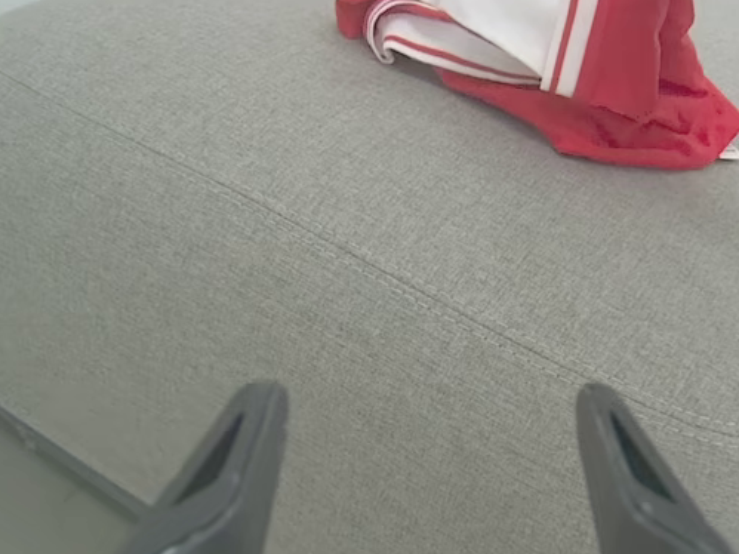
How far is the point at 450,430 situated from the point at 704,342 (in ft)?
0.385

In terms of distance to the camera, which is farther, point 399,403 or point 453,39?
point 453,39

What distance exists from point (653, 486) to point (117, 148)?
328 millimetres

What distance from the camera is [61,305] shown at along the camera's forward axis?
40.2 centimetres

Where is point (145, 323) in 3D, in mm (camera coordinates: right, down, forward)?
(-112, 24, 374)

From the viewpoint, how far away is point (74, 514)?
1.818ft

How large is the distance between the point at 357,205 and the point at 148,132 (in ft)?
0.373

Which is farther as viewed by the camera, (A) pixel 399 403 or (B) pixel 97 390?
(B) pixel 97 390

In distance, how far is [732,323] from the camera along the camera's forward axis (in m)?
0.315

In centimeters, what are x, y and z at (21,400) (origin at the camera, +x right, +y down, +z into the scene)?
(-21.9, 7.9, 46.3)

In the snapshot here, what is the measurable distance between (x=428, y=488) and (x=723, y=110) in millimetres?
268

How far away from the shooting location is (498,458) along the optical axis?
30.0 centimetres

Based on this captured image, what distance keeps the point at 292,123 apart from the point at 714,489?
26.0 cm

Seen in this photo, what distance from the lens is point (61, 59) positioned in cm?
40.8

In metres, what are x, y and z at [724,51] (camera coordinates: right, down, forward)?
(0.293, -0.186, 0.599)

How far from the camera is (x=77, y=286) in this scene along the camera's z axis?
1.278ft

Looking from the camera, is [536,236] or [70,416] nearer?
[536,236]

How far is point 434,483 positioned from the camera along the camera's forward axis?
31.5 cm

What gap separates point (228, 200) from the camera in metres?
0.351

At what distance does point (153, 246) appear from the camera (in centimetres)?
36.1

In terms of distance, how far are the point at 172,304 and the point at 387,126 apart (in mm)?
139
